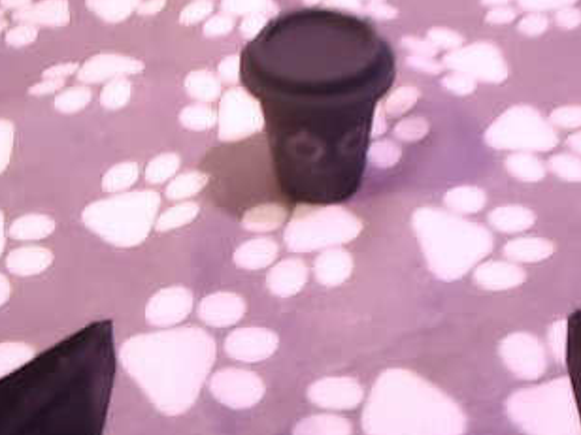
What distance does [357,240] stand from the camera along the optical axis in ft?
0.668

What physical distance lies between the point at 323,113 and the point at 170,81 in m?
0.077

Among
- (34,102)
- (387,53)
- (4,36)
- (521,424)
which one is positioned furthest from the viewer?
(4,36)

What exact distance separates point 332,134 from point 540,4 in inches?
4.72

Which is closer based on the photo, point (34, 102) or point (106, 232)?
point (106, 232)

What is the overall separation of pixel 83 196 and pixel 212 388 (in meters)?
0.067

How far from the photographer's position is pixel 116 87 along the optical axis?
0.246m

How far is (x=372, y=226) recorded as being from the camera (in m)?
0.206

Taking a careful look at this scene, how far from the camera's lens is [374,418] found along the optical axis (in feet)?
0.560

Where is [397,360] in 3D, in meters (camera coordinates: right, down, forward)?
(0.022, 0.029, 0.180)

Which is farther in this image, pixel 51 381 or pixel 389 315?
pixel 389 315

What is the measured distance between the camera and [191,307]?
19.1 centimetres

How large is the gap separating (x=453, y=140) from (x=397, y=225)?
0.116 ft

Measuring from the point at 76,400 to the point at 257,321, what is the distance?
7.3 cm

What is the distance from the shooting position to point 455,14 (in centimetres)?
27.1

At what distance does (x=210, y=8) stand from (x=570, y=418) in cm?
16.6

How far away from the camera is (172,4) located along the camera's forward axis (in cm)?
27.6

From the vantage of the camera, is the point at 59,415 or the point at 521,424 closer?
the point at 59,415

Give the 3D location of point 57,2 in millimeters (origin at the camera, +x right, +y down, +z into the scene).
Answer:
(-78, -72, 282)

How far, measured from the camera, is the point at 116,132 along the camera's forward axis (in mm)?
233

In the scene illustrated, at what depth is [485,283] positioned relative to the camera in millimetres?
193

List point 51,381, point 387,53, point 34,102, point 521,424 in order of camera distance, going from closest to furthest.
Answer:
point 51,381, point 521,424, point 387,53, point 34,102

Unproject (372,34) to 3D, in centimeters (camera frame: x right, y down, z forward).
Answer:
(1.9, -4.2, 19.3)
